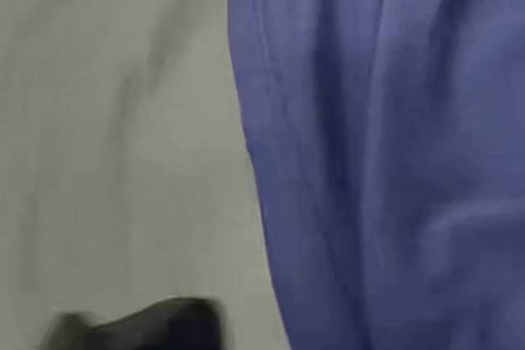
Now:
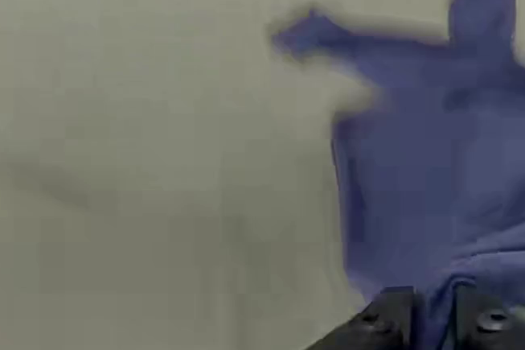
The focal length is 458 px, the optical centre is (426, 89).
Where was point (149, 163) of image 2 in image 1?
out of view
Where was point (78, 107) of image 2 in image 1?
out of view
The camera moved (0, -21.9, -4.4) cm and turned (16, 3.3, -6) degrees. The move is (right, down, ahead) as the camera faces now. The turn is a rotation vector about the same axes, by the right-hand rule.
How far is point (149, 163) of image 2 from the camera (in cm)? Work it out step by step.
Match in image 1: out of view, so can't triangulate
Estimated depth ≈ 35.8 cm
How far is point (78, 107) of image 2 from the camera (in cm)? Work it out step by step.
Match in image 1: out of view, so can't triangulate
Estimated depth ≈ 38.9 cm
